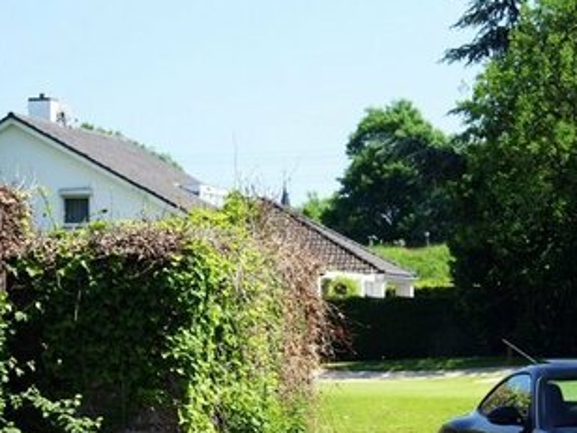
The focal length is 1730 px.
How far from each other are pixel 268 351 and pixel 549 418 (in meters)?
4.89

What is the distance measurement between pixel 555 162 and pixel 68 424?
46793 mm

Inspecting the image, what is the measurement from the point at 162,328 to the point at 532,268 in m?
45.5

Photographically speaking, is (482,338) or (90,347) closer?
(90,347)

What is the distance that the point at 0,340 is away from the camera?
50.5ft

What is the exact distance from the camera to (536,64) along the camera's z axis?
61920 millimetres

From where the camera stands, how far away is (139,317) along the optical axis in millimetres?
15588

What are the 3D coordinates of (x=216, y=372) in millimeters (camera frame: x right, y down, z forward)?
(-679, 1464, 16321)

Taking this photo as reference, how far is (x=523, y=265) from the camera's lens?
198 feet

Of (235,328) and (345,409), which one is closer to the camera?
(235,328)

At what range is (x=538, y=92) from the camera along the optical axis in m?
61.6

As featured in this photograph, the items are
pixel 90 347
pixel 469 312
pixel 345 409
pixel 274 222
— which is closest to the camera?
pixel 90 347

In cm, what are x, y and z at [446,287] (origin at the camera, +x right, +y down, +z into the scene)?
(598, 269, 6528)

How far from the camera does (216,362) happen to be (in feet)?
53.5

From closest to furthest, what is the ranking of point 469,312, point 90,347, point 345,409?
point 90,347
point 345,409
point 469,312

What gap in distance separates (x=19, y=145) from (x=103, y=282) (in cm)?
4913

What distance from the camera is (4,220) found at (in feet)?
51.5

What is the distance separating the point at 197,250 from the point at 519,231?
45869 mm

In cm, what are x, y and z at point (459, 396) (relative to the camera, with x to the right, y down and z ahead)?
(352, 369, 3539)

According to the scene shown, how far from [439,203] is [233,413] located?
5537cm

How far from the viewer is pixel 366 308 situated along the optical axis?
200ft

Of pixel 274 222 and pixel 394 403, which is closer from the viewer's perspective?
pixel 274 222

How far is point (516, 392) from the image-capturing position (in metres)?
14.4
